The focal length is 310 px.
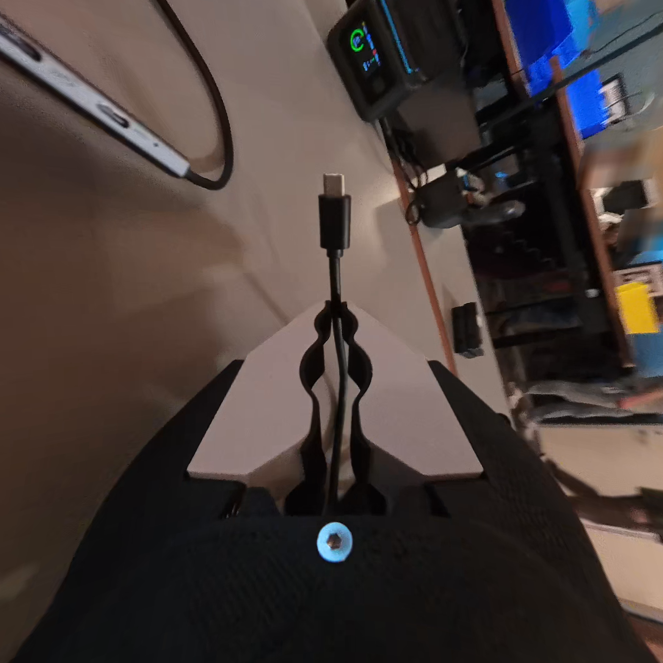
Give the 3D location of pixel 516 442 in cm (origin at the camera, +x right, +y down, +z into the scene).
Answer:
(4.3, 2.6, 7.0)

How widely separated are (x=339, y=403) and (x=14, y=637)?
0.462ft

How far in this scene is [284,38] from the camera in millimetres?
223

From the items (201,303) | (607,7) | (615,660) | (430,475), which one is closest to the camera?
(615,660)

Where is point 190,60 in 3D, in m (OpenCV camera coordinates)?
(-0.073, -0.141, 0.160)

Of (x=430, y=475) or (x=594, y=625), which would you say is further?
(x=430, y=475)

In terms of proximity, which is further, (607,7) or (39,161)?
(607,7)

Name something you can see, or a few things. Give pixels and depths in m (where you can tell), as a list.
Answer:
- hub (72, 88): 0.082 m
- black usb-c cable (335, 223)

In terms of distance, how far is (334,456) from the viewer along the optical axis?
6.96 inches

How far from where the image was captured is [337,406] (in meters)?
0.192

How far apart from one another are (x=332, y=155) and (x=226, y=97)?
9.0 cm

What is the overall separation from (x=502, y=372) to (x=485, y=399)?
2.971 meters

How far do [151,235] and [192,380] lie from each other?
0.207 ft

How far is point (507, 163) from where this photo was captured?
3308mm

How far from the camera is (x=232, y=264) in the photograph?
0.514 ft

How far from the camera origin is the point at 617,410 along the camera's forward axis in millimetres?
2159

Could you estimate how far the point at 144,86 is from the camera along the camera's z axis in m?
0.140

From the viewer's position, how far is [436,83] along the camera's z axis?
0.363m
